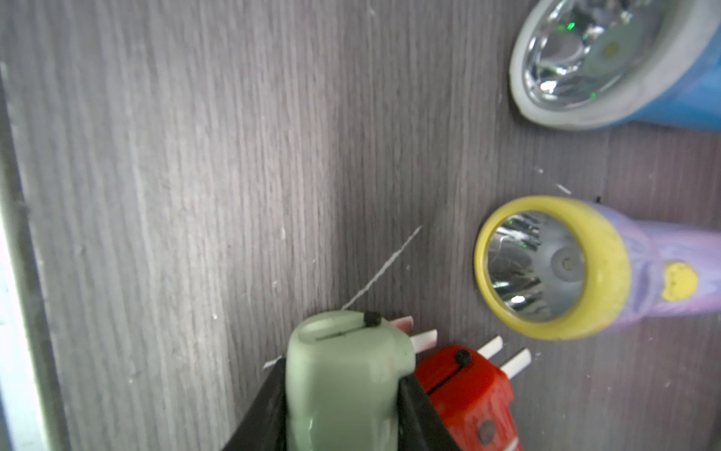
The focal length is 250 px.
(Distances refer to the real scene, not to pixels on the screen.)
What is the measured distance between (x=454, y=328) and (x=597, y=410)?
108 mm

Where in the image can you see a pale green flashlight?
[342,375]

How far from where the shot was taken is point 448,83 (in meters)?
0.09

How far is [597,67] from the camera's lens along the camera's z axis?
0.08 m

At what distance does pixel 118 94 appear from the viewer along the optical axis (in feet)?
0.23

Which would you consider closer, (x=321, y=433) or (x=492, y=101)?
(x=321, y=433)

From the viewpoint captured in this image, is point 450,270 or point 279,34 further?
point 450,270

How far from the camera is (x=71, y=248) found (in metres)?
0.07

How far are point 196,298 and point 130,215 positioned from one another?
0.101 feet

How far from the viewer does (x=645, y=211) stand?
126mm

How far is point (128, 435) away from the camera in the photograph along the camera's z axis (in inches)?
3.32

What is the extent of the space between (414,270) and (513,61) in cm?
8.1

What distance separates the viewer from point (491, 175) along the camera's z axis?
102 mm

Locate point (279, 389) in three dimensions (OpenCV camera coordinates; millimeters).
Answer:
(-20, 45, 76)

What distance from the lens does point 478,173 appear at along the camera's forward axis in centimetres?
10.1

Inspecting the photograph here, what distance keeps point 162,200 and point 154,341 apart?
4.3cm

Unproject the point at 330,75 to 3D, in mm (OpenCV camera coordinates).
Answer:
(-6, -47, 84)
